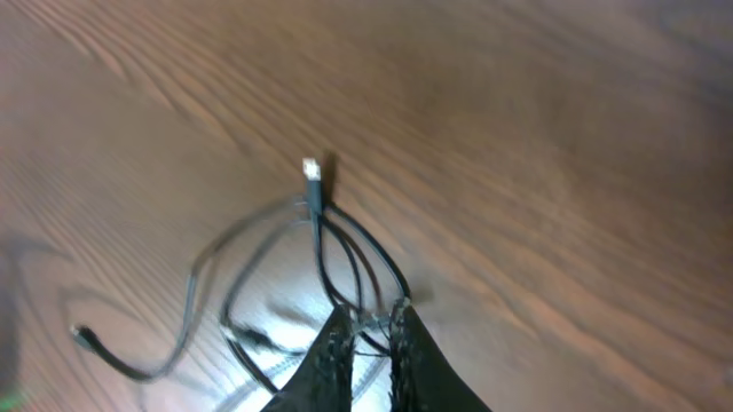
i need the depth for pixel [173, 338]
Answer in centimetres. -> approximately 32.9 centimetres
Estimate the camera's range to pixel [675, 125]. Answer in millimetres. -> approximately 254 millimetres
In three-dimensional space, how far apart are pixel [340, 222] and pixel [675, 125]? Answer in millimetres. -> approximately 249 millimetres
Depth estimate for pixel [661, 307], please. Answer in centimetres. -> approximately 24.2 centimetres
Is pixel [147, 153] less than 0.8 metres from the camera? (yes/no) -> yes
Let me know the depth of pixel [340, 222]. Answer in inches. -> approximately 12.0 inches
